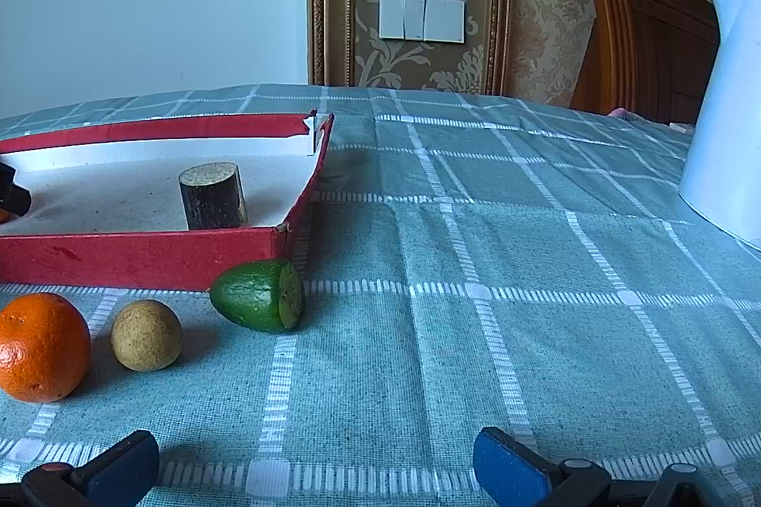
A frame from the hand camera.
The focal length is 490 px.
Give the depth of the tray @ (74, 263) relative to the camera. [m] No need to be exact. about 0.22 metres
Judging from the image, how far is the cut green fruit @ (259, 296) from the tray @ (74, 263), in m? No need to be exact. about 0.10 metres
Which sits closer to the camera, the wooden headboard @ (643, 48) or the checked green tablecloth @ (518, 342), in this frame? the checked green tablecloth
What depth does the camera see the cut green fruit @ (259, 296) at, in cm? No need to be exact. about 19 centimetres
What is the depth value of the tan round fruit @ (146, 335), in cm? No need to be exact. about 18 centimetres
